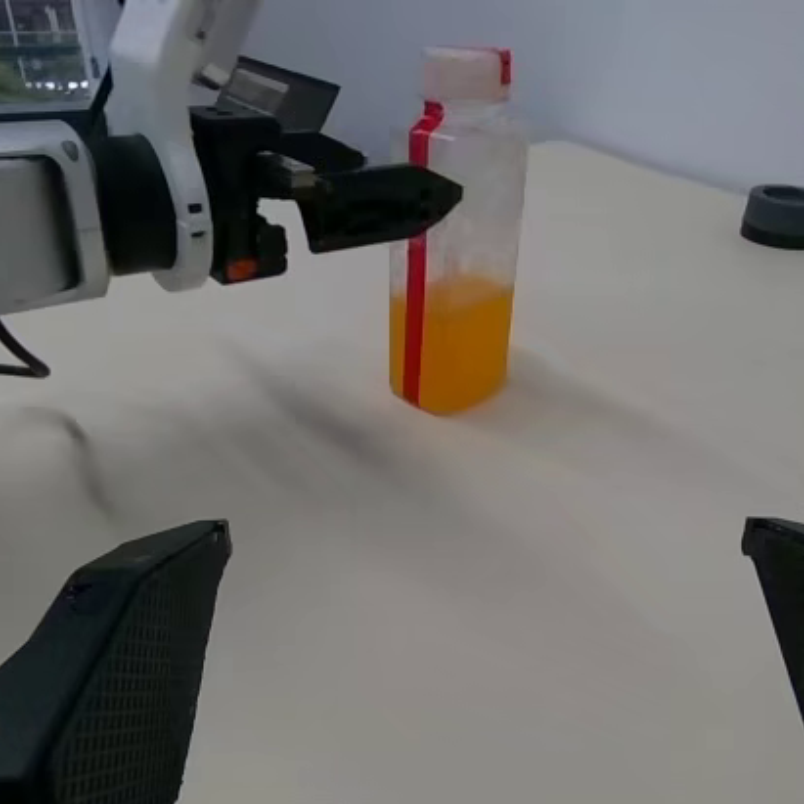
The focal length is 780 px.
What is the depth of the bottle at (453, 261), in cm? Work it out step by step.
Actual size ≈ 16.5 cm
Edges: (438, 414), (474, 50)
Apparent size = sqrt((474 - 438)^2 + (414 - 50)^2) = 366 px
Depth = focal length * actual size / apparent size = 780 * 16.5 / 366 = 35.2 cm
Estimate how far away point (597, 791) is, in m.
0.217
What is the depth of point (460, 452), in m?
0.369
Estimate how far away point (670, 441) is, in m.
0.380
